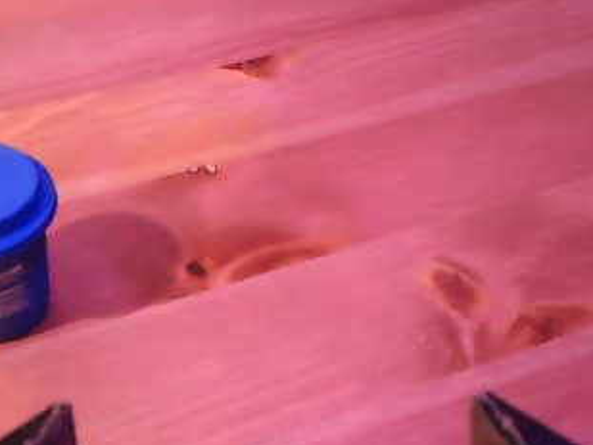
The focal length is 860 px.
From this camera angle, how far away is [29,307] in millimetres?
203

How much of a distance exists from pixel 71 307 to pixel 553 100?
0.173m

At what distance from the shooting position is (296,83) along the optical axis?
0.956 ft

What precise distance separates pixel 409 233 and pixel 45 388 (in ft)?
0.352

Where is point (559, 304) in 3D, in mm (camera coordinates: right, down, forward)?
(68, 21, 230)

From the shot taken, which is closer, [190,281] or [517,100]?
[190,281]

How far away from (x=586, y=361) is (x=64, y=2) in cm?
21.8

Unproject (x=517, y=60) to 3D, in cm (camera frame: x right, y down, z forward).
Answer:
(7.6, -5.6, 30.9)

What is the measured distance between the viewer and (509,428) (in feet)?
0.373

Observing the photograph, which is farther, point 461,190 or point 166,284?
point 461,190

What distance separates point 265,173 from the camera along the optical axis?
25.8 centimetres

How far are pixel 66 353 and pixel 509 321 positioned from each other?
11.1 centimetres

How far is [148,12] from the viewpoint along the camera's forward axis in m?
0.316

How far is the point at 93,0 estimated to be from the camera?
319 millimetres

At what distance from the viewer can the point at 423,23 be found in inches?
12.71

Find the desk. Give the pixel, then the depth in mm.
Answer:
(419, 150), 270 mm

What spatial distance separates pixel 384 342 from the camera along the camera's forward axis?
0.709 feet
